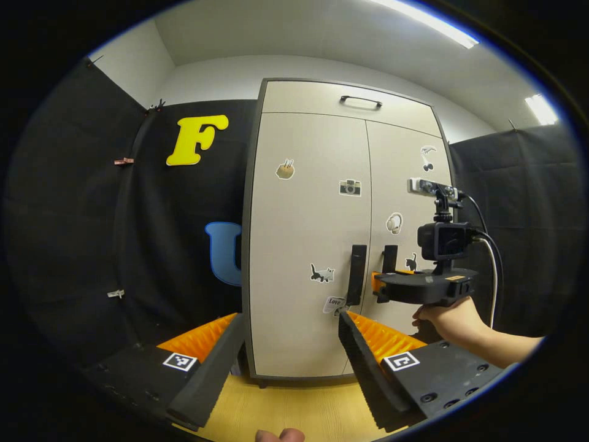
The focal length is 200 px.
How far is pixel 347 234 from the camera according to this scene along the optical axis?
0.411m

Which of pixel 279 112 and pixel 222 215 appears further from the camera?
pixel 222 215

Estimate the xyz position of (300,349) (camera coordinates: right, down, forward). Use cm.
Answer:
(1.4, 37.2, 40.9)

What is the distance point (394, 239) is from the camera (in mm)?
414

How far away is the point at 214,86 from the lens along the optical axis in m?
0.850

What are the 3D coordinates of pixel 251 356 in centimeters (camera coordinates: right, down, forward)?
(-11.6, 40.4, 40.0)

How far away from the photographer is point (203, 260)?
76.6cm

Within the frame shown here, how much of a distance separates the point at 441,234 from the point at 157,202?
0.947 meters

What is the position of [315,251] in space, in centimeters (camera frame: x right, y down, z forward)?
(4.3, 7.2, 40.8)

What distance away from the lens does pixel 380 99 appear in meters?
0.431

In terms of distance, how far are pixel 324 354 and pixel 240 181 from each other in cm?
77.2

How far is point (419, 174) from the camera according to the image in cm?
41.8

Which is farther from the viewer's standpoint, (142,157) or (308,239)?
(142,157)

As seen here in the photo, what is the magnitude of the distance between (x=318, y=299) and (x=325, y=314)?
0.051 meters

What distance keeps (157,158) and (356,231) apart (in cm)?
88.8

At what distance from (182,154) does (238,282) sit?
0.691 metres

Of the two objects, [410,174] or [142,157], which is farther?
[142,157]

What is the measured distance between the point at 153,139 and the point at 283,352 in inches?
43.19

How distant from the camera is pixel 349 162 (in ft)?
1.367

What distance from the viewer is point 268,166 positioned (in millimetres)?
408

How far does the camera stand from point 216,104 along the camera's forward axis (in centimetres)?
79.6
